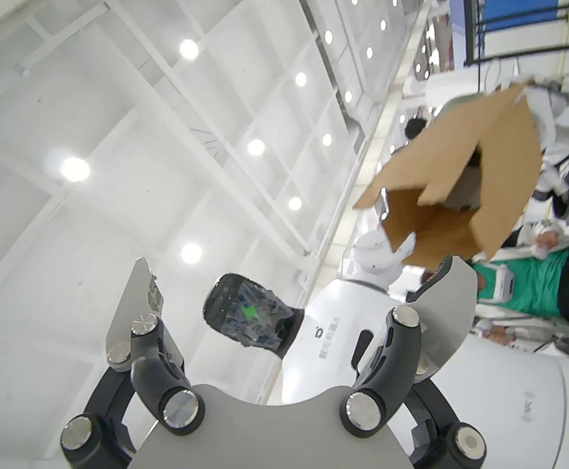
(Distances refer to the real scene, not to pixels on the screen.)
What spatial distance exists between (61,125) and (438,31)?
623.9 centimetres

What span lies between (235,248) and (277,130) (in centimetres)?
201.7

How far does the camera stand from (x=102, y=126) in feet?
8.823

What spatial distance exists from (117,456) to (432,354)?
9.5 centimetres

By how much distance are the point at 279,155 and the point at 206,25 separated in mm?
1907

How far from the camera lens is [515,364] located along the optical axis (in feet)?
1.092

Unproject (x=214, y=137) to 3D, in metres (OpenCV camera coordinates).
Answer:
(-1.000, -1.301, 3.380)

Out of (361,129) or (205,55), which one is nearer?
(205,55)

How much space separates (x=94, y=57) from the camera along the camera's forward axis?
8.182ft

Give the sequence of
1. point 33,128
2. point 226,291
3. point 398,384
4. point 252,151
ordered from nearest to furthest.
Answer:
point 398,384 → point 226,291 → point 33,128 → point 252,151

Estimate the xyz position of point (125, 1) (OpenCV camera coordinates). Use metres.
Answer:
(-1.723, -2.525, 2.520)

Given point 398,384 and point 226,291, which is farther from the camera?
point 226,291

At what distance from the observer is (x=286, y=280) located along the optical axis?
460.9 cm

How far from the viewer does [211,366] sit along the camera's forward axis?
383.0 centimetres

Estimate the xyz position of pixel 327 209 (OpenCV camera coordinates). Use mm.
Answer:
(769, -467, 4913)

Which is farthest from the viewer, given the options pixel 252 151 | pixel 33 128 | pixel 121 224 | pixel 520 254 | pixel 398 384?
pixel 252 151

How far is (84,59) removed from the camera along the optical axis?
2450 mm

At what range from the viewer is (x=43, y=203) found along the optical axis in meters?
2.590

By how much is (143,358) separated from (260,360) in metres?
4.572

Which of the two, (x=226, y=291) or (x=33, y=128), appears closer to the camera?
(x=226, y=291)

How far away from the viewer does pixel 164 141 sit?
311.1 cm

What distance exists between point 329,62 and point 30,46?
13.419 feet

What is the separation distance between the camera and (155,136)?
305.2cm
